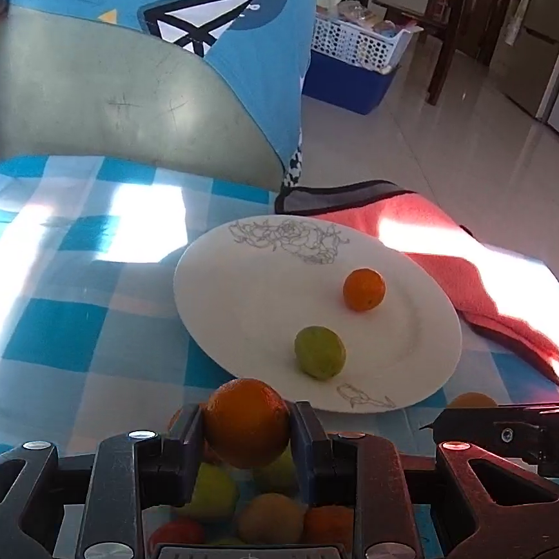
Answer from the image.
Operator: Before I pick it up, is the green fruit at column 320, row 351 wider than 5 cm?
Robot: nope
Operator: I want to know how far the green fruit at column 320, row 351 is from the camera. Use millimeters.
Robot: Somewhere near 273 mm.
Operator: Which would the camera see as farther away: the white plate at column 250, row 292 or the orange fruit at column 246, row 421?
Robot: The white plate.
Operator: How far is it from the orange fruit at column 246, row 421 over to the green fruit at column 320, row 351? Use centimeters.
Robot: Straight line: 14.3 cm.
